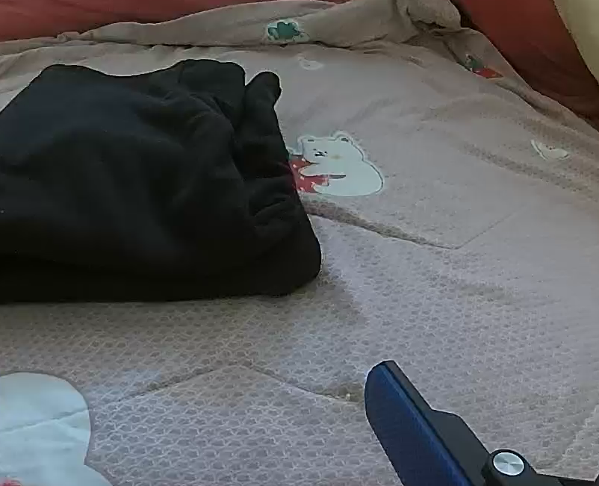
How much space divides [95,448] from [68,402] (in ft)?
0.085

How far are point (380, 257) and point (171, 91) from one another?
6.86 inches

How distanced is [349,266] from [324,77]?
29.0 centimetres

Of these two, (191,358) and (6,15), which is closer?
(191,358)

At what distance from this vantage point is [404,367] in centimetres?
18.4

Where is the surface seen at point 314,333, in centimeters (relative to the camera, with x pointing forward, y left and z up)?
(20.0, -0.8, -3.9)

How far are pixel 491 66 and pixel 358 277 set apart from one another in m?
0.427

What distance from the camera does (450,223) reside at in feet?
0.891

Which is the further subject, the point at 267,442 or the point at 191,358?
the point at 191,358

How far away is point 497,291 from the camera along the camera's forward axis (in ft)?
0.736

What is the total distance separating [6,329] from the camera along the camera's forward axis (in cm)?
18.3

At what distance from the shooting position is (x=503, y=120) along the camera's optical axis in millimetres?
394

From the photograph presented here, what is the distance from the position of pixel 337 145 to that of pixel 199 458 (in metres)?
0.258

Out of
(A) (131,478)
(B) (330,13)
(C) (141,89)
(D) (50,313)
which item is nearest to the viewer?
(A) (131,478)

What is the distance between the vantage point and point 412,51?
0.540 meters

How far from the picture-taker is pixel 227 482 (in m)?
0.141

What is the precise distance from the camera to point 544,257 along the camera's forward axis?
0.825 feet

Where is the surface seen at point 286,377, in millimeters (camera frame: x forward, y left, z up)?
(180, 4, -54)

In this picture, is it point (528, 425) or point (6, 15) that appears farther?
point (6, 15)

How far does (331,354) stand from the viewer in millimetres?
190

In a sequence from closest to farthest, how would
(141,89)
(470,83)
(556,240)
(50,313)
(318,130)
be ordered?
(50,313)
(556,240)
(141,89)
(318,130)
(470,83)

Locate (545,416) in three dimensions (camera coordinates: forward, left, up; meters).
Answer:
(0.165, -0.109, -0.071)

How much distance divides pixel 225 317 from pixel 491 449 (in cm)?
13.0
